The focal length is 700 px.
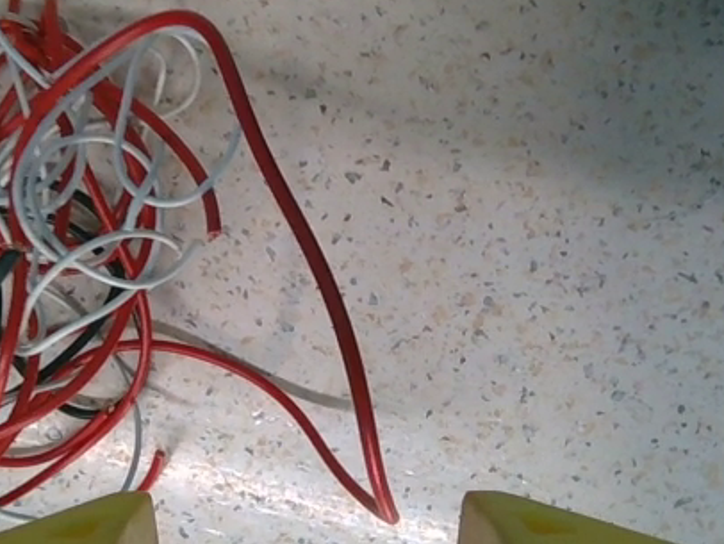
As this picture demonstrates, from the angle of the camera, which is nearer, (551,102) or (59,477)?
(551,102)

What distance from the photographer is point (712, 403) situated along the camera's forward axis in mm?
205

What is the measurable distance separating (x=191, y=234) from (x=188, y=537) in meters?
0.097

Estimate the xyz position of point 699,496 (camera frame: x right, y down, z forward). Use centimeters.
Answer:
(9.6, 6.4, 20.9)

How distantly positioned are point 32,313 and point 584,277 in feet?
0.539

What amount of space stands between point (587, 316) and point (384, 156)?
73 mm

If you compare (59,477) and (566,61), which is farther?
(59,477)

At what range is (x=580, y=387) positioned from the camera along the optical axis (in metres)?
0.206

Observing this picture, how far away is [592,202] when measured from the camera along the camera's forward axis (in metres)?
0.199

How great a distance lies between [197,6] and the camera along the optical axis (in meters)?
0.197

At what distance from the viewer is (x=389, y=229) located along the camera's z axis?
0.203 m

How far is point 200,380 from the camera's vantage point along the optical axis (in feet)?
0.692

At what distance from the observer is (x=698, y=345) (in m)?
0.203

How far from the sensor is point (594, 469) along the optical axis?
8.23 inches

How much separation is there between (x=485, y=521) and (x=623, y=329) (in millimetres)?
135

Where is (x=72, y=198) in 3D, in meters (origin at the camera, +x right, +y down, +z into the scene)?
(-0.084, -0.021, 0.196)

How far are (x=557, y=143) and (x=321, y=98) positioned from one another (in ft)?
0.218

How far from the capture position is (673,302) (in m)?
0.202

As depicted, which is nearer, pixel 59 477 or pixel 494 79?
pixel 494 79

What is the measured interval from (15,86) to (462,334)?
15.0 cm

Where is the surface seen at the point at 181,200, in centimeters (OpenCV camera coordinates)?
(-4.9, -1.9, 18.4)
